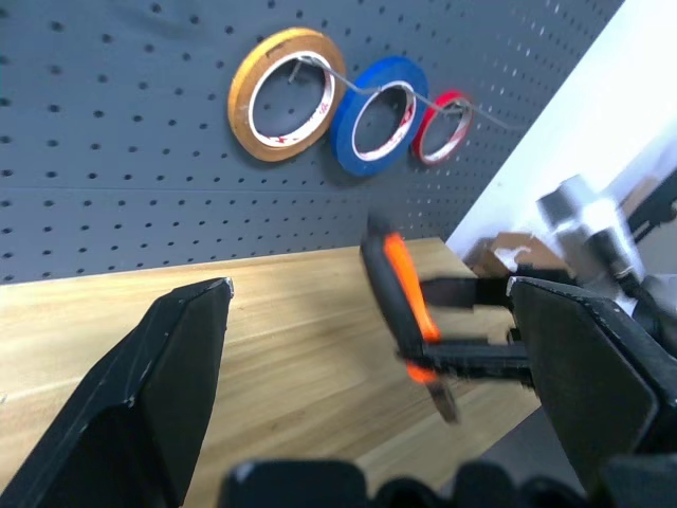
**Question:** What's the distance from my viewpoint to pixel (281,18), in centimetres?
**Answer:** 28.0 cm

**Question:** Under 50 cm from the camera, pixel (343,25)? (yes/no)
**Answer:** yes

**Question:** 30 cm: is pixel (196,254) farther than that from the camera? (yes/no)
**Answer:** yes

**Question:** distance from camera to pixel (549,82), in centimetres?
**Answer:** 53.5 cm

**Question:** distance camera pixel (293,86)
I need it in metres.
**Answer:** 0.323 m

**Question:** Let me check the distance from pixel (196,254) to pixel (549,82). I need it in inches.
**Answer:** 19.2 in

